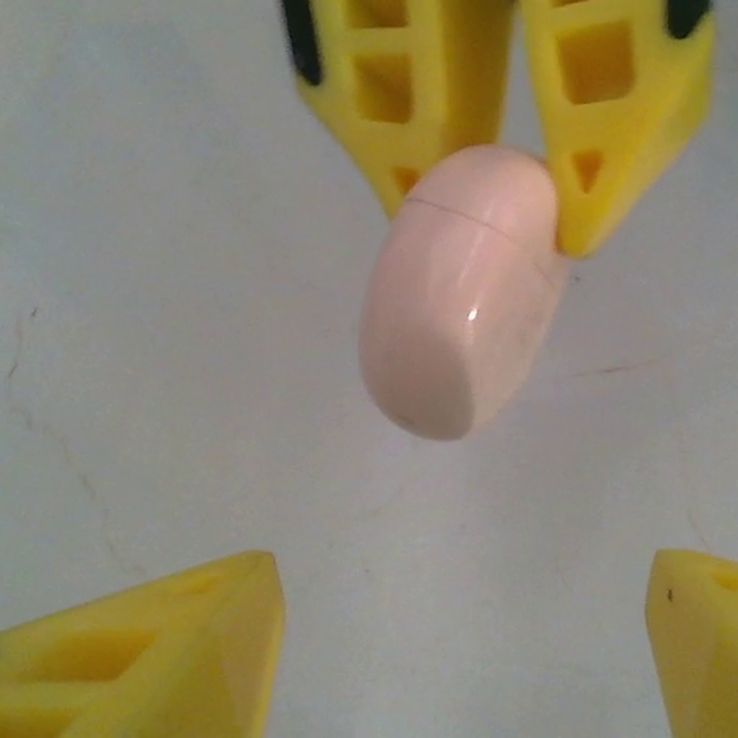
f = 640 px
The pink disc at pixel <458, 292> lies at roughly 3.3 inches from the camera.
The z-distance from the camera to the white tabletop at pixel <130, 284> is 15.8 inches.
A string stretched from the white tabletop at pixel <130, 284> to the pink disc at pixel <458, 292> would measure 14.9 inches.
